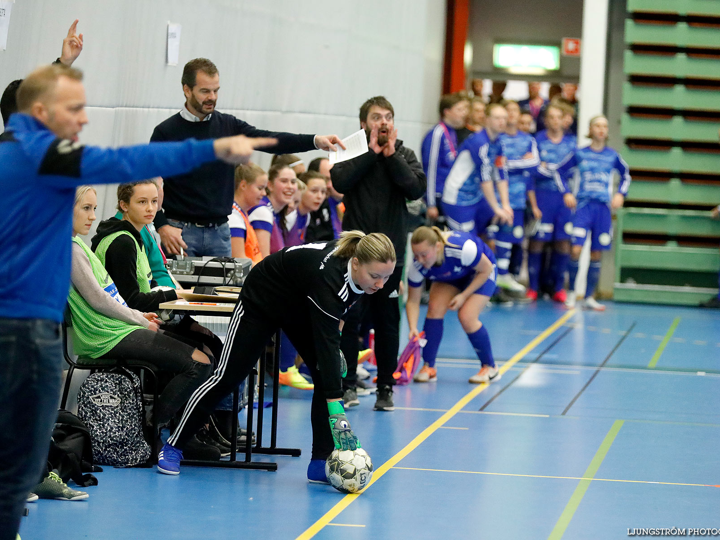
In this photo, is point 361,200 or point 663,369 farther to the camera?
point 663,369

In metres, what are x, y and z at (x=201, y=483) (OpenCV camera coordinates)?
(-0.81, 1.08, 9.88)

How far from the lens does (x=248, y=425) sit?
1031 cm

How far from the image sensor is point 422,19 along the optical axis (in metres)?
26.1

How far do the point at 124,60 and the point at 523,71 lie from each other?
18.9 metres

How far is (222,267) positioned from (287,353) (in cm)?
317

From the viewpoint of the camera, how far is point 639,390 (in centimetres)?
1521

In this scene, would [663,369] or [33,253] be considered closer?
[33,253]

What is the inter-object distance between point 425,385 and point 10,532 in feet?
31.2

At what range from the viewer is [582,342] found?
64.1 ft

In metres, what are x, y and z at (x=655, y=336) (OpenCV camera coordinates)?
(3.13, 0.70, 20.61)

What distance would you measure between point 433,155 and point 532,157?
2.19 metres

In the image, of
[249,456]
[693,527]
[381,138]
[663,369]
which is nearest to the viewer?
[693,527]

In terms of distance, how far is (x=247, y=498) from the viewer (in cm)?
937

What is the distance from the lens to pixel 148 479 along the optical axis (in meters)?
9.92

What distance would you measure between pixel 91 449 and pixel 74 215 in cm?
124

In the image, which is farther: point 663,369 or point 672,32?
point 672,32

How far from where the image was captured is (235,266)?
452 inches

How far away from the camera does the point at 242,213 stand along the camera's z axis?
1375 cm

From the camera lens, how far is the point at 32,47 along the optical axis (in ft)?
35.8

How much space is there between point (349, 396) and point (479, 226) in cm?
1067

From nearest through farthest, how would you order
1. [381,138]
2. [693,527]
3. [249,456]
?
[693,527], [249,456], [381,138]

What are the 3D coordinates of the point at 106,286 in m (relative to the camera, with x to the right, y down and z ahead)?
(-1.33, 0.09, 10.25)
